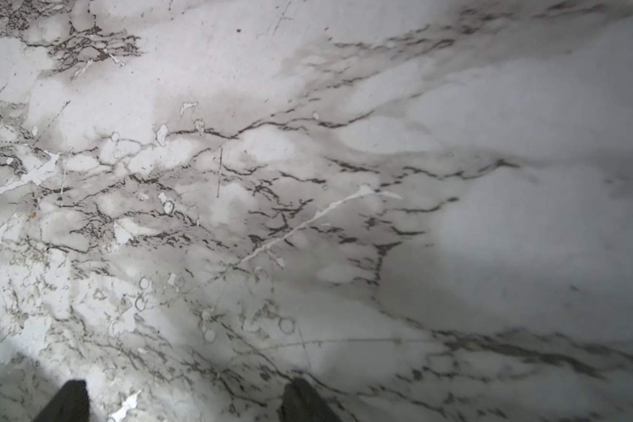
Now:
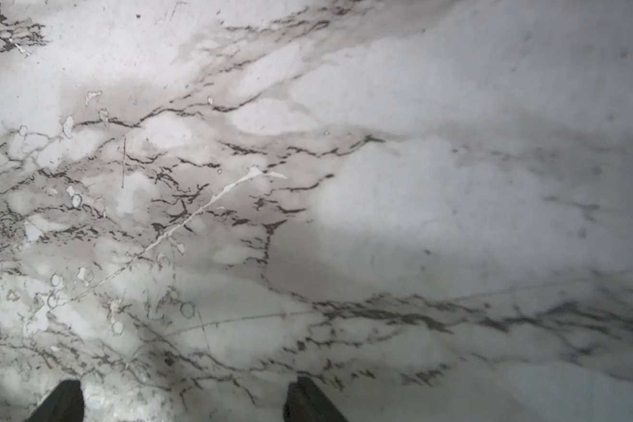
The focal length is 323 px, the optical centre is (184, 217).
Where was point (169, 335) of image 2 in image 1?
[265, 349]
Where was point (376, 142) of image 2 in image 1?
[509, 167]
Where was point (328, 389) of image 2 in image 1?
out of view
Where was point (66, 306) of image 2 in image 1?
[154, 309]
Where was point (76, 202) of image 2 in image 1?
[167, 208]
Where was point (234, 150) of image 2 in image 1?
[342, 167]
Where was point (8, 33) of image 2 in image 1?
[102, 43]
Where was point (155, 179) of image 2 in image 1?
[253, 191]
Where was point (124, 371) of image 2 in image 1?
[215, 381]
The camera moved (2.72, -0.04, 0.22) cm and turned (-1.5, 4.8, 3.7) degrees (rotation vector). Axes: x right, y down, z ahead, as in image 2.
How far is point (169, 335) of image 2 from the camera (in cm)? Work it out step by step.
Same point in image 1: (265, 349)
Lens distortion: small, but non-square pixels can throw off triangulation
Estimated depth ≈ 11.6 cm
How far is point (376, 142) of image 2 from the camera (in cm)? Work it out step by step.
Same point in image 1: (509, 167)
Lens distortion: small
Corrected for the turn = (509, 167) rotated by (1.5, -4.8, -3.7) degrees = (456, 144)
Disparity in x = 456 − 376 = 80 px
Pixels from centre = 456 − 184 = 272 px
Depth = (focal length × move right − pixels from centre × move ahead) ÷ disparity = (323 × 2.72 − 272 × 0.22) ÷ 80 = (878.56 − 59.84) ÷ 80 = 818.72 ÷ 80 = 10.2 cm
